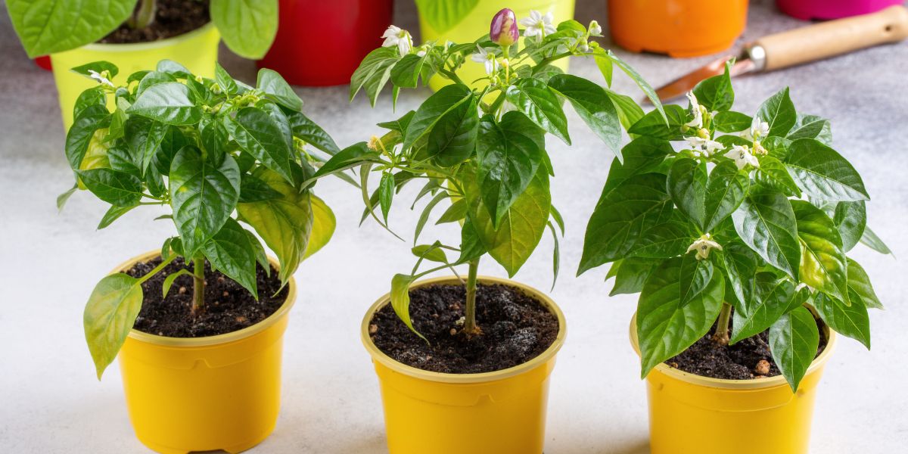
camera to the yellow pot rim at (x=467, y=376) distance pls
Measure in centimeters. Close to 90.2 centimeters.
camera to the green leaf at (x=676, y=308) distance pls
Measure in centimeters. Close to 86.0 centimeters.
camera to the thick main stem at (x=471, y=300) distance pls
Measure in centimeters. Close to 94.7 centimeters.
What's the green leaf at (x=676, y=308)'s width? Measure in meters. About 0.043 meters, judging by the image.
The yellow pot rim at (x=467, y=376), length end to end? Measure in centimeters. I'd put the yellow pot rim at (x=467, y=376) at 12.1 centimeters.
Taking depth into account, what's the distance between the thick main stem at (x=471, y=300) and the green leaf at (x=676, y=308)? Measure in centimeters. Best guess: 14.3 centimeters.
